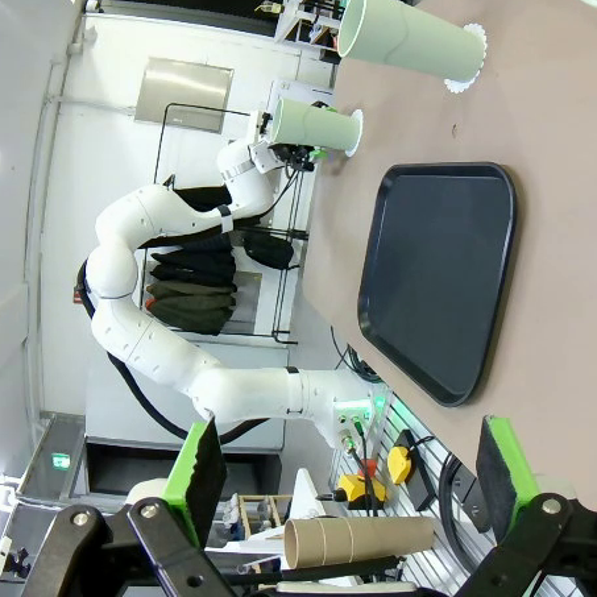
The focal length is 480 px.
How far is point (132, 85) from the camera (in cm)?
374.1
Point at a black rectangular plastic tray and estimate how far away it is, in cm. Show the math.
Location: (443, 227)
Edge pixels: (414, 379), (455, 163)
Apparent size = √((455 − 414)² + (379 − 163)²) = 220 px
Actual size ≈ 26.5 cm
Distance = focal length × actual size ÷ apparent size = 480 × 26.5 ÷ 220 = 57.8 cm
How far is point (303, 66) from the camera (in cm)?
405.4
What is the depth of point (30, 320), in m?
3.876
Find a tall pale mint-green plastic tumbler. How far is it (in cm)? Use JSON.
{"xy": [384, 30], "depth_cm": 45.2}
